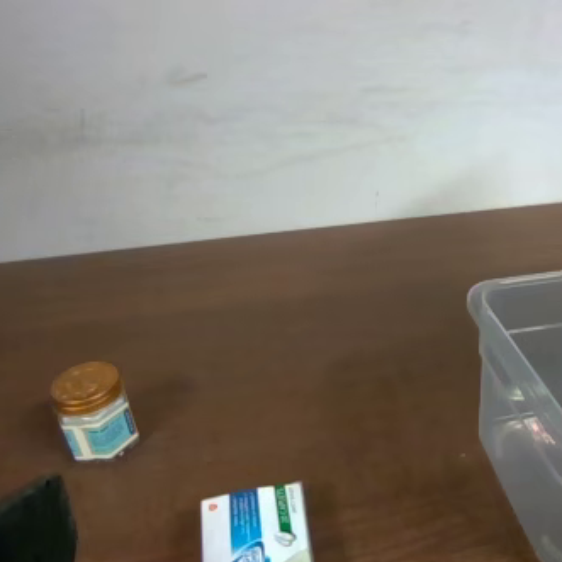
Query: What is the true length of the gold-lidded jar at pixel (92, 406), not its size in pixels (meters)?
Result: around 0.06 m
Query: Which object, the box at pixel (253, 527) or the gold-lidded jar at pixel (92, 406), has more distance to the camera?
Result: the gold-lidded jar
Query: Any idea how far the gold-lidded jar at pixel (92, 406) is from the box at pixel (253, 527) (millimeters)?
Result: around 123 mm
